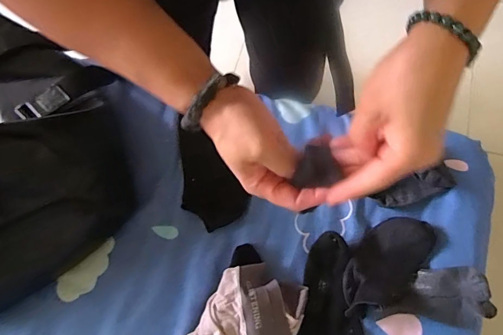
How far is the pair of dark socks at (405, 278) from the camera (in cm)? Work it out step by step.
Edge pixels: (342, 277), (490, 291)
Physical size ≈ 21.5 cm
Size in the image = √((490 − 342)² + (291 − 277)²) = 149 px
Focal length ≈ 370 px
Distance = focal length × physical size ÷ size in the image = 370 × 21.5 ÷ 149 = 53.4 cm
